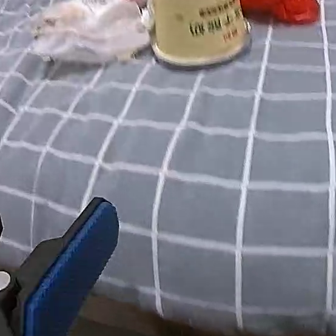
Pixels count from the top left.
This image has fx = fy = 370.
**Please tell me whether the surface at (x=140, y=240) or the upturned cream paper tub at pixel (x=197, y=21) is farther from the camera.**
upturned cream paper tub at pixel (x=197, y=21)

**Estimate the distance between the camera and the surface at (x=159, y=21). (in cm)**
28

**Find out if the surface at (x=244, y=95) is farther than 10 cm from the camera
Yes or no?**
yes

